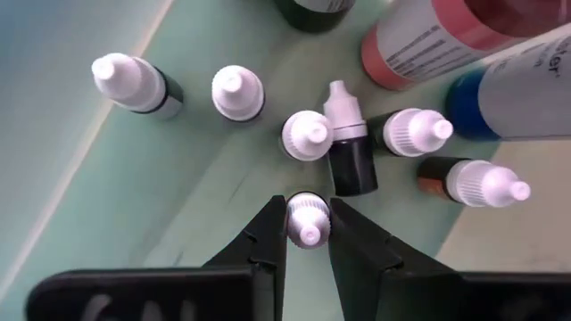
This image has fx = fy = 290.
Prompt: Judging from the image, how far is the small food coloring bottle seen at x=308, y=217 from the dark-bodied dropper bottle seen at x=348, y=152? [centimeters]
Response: 3.9

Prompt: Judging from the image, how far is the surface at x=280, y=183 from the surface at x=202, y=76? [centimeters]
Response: 6.0

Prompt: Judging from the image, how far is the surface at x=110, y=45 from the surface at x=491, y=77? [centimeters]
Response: 16.1

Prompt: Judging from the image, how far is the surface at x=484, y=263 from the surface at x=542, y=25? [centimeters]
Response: 12.0

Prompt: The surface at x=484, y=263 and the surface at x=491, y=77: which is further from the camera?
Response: surface at x=484, y=263

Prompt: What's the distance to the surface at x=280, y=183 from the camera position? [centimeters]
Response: 13.4

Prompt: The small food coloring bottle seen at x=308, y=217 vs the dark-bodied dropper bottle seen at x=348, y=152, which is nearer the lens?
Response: small food coloring bottle

